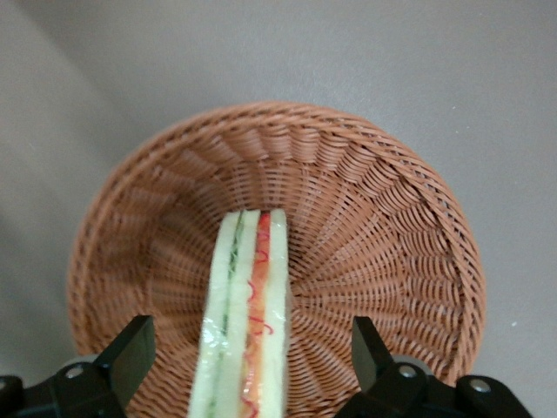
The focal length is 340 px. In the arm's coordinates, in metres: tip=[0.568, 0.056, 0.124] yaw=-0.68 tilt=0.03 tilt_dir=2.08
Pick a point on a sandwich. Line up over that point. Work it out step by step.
Sandwich: pixel (248, 297)
Spot straight below the gripper: (263, 284)
Offset right in the picture ≈ -0.009 m
Offset up in the picture ≈ -0.007 m
Picture right, in the arm's axes = (cos(yaw), sin(yaw)) = (cos(-0.68), sin(-0.68)) = (0.778, -0.629)
Picture up, in the arm's axes = (-sin(yaw), cos(yaw)) = (0.629, 0.778)
Move = offset right × picture right + offset up × picture up = -0.009 × (0.778, -0.629) + (-0.007) × (0.629, 0.778) = (-0.011, 0.000) m
New position = tip + move = (0.568, 0.056) + (-0.011, 0.000) = (0.557, 0.056) m
Distance to move = √((-0.011)² + 0.000²) = 0.011 m
Lined up already (within 0.02 m)? 0.011 < 0.02, so yes
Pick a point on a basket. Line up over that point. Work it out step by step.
Basket: pixel (374, 183)
Spot straight below the gripper: (263, 284)
Offset right in the picture ≈ 0.080 m
Offset up in the picture ≈ 0.060 m
Picture right, in the arm's axes = (cos(yaw), sin(yaw)) = (cos(-0.68), sin(-0.68)) = (0.778, -0.629)
Picture up, in the arm's axes = (-sin(yaw), cos(yaw)) = (0.629, 0.778)
Move = offset right × picture right + offset up × picture up = 0.080 × (0.778, -0.629) + 0.060 × (0.629, 0.778) = (0.100, -0.004) m
New position = tip + move = (0.568, 0.056) + (0.100, -0.004) = (0.668, 0.052) m
Distance to move = √(0.100² + (-0.004)²) = 0.100 m
Lined up already (within 0.02 m)? 0.100 ≥ 0.02, so no
